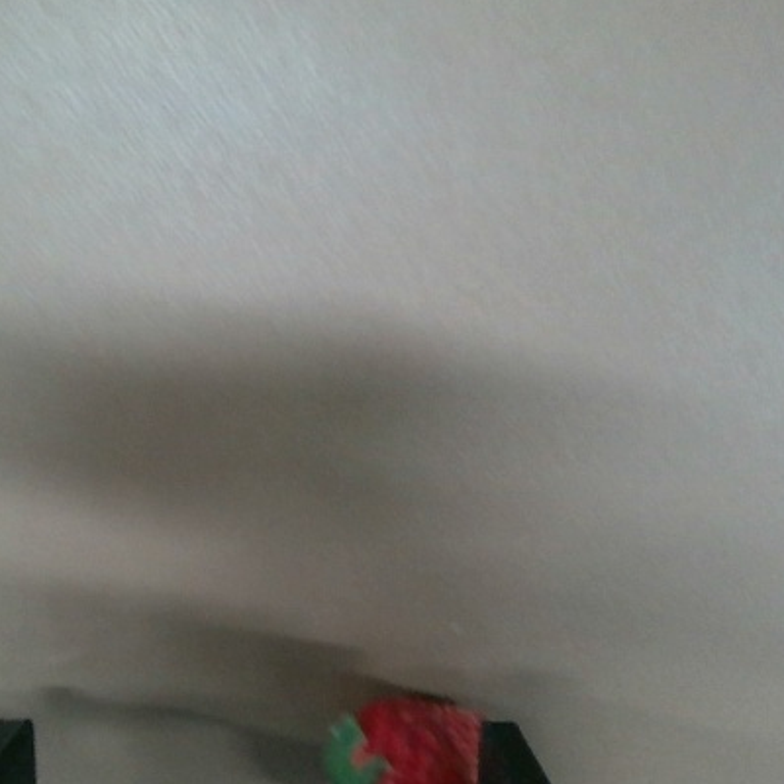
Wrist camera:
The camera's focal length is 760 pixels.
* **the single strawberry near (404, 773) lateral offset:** Right: 3.0 centimeters
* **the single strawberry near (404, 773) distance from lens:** 14.7 centimeters
